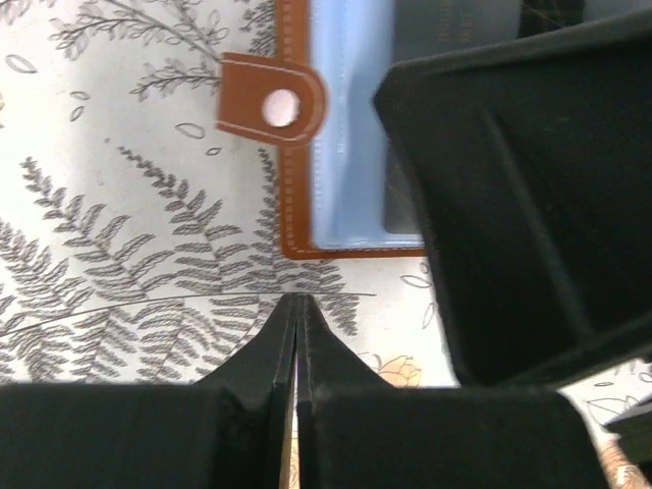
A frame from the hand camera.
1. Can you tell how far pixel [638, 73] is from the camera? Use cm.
6.4
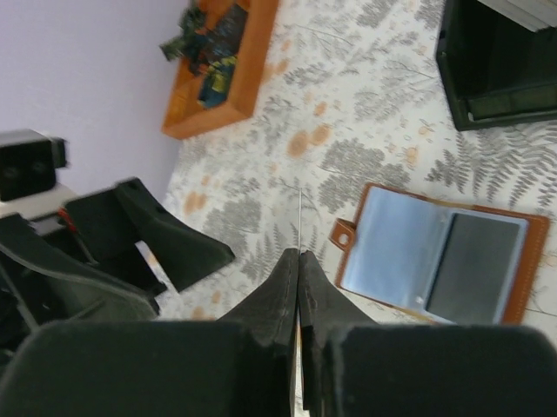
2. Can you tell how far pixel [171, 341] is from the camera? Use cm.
3.3
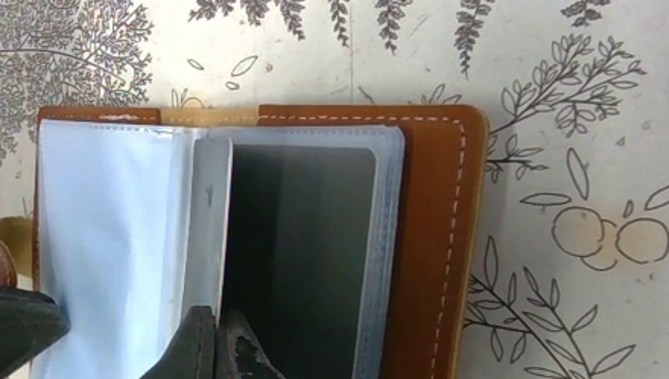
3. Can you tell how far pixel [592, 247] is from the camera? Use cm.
13.0
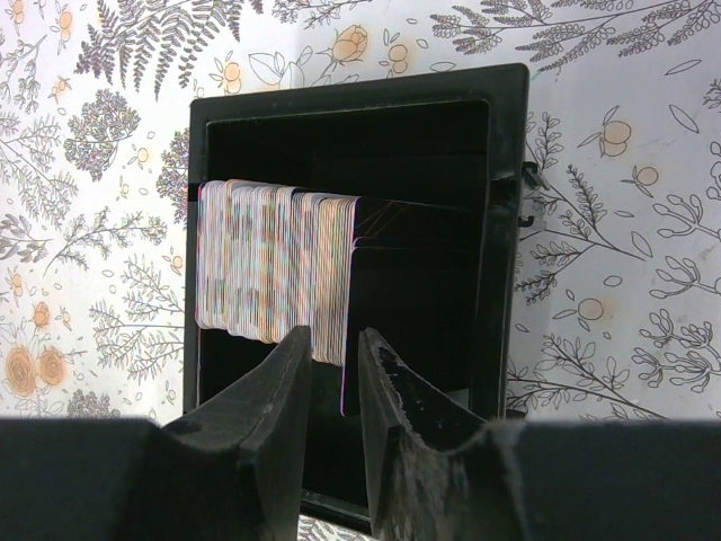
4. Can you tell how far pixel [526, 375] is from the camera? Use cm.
21.0
